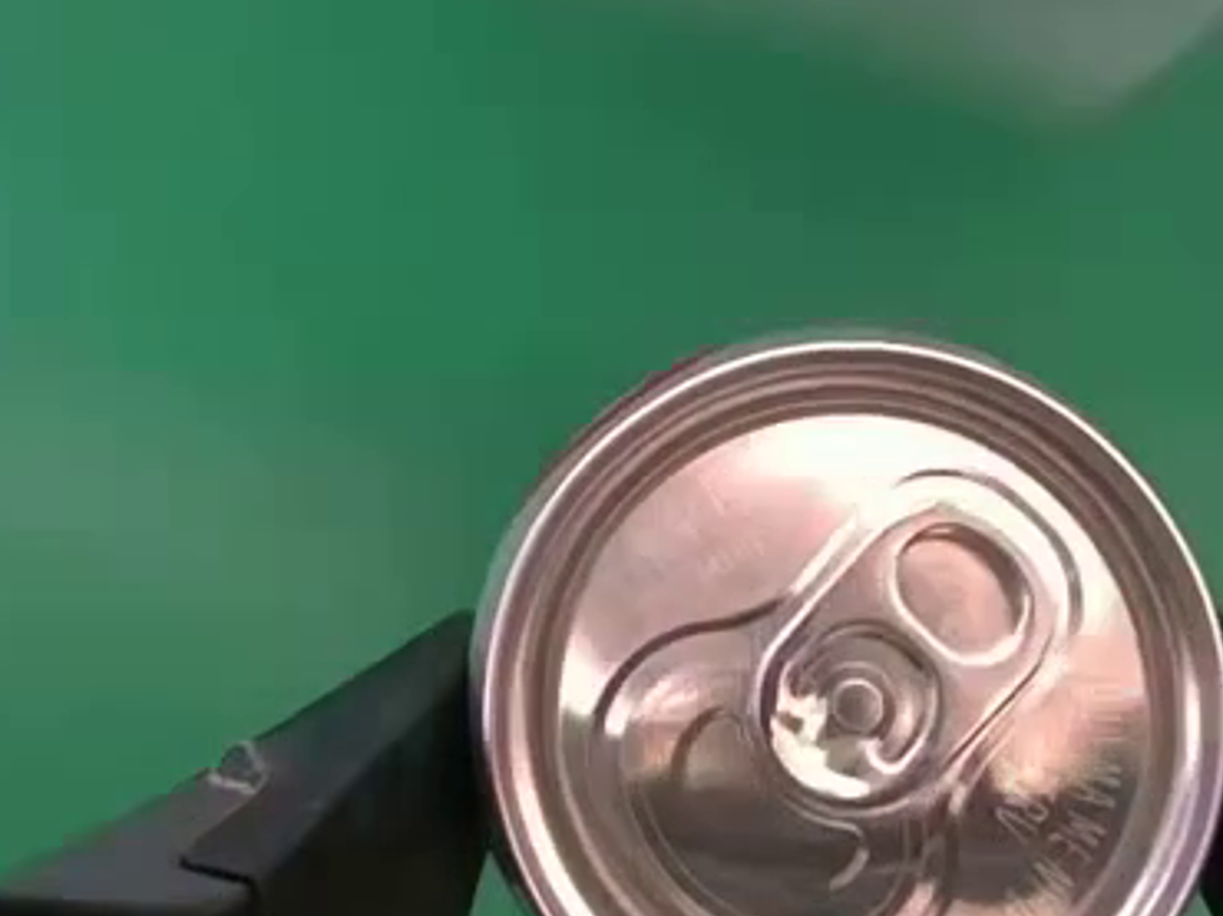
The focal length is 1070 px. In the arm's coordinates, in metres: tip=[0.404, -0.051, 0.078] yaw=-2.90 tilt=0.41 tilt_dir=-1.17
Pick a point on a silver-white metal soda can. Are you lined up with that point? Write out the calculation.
Silver-white metal soda can: at (851, 706)
Spot straight below the gripper: (849, 670)
Error right in the picture: about -0.002 m
Error up in the picture: about 0.001 m
Picture right, in the arm's axes = (cos(yaw), sin(yaw)) = (cos(-2.90), sin(-2.90)) = (-0.971, -0.239)
Picture up, in the arm's axes = (-sin(yaw), cos(yaw)) = (0.239, -0.971)
Move = error right * picture right + error up * picture up = -0.002 * (-0.971, -0.239) + 0.001 * (0.239, -0.971) = (0.002, 0.000) m
New position = tip + move = (0.404, -0.051) + (0.002, 0.000) = (0.406, -0.051) m
Distance to move = sqrt(0.002^2 + 0.000^2) = 0.002 m
Lined up (within 0.02 m)? 0.002 < 0.02, so yes
